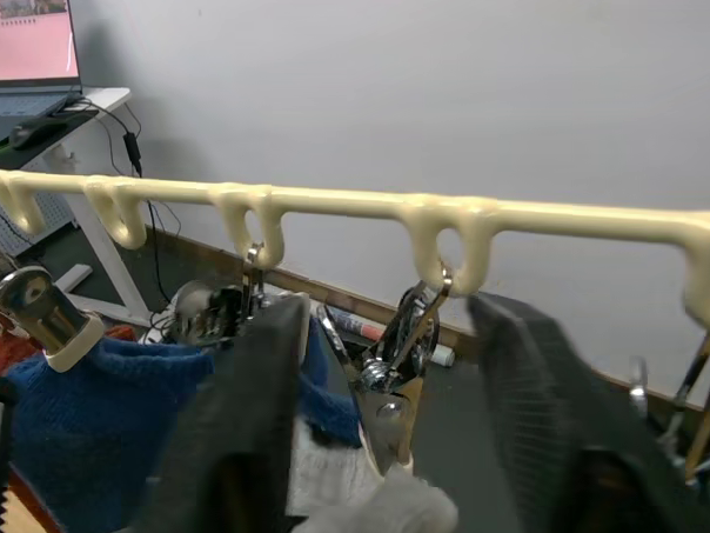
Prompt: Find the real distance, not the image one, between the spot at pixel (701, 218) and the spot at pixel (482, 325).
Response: ~4.1 centimetres

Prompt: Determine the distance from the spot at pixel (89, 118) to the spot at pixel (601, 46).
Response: ~93.6 centimetres

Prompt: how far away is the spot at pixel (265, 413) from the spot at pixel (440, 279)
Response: ~5.0 centimetres

